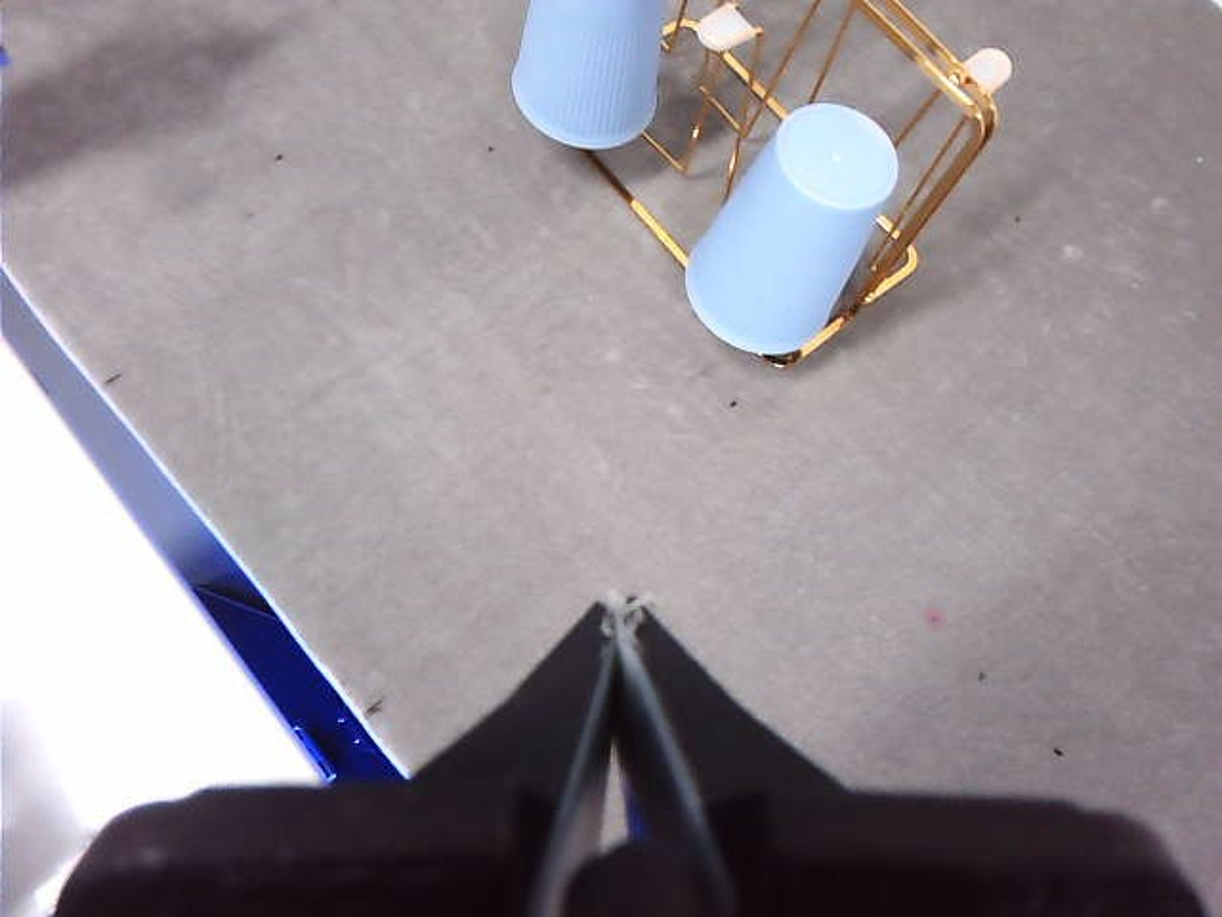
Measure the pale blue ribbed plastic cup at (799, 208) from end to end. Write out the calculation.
Physical size ≈ 12.5 cm
Edge pixels: (730, 343), (851, 109)
Apparent size = sqrt((851 - 730)^2 + (343 - 109)^2) = 263 px
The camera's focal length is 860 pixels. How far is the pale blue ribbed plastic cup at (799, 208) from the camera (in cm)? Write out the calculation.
Depth = focal length * physical size / apparent size = 860 * 12.5 / 263 = 40.9 cm
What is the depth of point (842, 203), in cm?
36.4
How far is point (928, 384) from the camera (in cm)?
51.1
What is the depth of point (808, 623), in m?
0.455
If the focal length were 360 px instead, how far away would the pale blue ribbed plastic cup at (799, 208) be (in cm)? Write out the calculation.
Depth = focal length * physical size / apparent size = 360 * 12.5 / 263 = 17.1 cm
